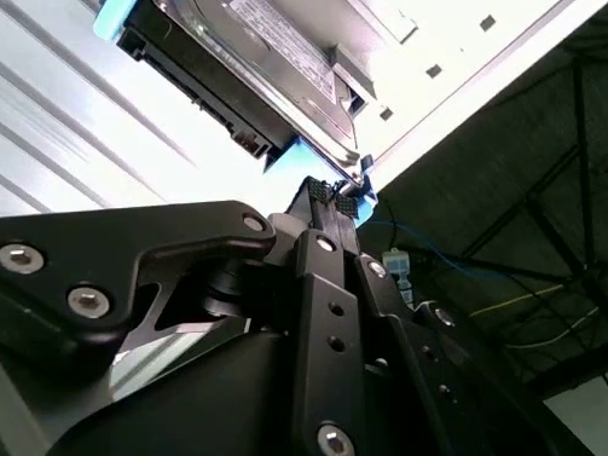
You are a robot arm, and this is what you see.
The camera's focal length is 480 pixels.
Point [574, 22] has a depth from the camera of 29.2 centimetres.
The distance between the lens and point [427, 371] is 8.8 centimetres.
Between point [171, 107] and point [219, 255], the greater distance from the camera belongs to point [171, 107].
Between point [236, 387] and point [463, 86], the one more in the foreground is point [236, 387].
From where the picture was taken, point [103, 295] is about 7.2 centimetres away.
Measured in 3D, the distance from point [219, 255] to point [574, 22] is 29.1 centimetres.
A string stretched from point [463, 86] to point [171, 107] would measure 19.4 centimetres.
